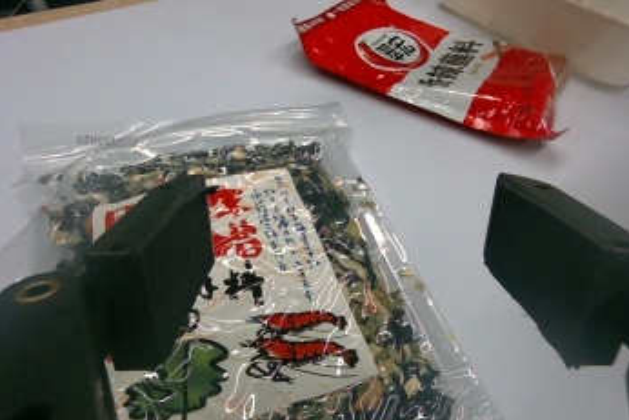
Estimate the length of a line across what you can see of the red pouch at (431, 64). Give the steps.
True span: about 21.0 cm
Edges: (295, 21), (553, 103)
Apparent span = sqrt((553 - 295)^2 + (103 - 21)^2) = 271 px
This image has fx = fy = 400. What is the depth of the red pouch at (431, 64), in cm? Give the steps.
Depth = focal length * true span / apparent span = 400 * 21.0 / 271 = 31.0 cm
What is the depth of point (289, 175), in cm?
21.8
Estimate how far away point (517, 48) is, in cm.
33.7
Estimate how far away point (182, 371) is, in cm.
14.1
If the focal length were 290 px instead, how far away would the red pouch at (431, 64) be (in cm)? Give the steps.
Depth = focal length * true span / apparent span = 290 * 21.0 / 271 = 22.5 cm
